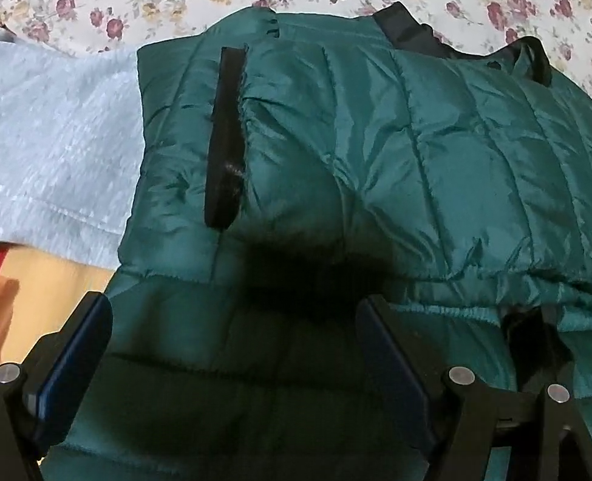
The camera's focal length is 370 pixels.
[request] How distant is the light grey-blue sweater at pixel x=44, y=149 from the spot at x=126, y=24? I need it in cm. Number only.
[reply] 17.1
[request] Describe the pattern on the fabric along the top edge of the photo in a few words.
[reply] small reddish flowers on white
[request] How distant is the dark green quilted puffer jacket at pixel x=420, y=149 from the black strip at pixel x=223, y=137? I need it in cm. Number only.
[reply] 10.1
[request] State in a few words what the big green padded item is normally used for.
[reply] keeping the wearer warm
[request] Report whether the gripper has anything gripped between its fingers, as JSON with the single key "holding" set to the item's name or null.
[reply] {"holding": null}
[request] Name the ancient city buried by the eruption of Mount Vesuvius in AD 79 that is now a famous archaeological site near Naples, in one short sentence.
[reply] The city was Pompeii.
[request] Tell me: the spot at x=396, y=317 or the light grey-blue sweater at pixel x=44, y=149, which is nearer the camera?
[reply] spot at x=396, y=317
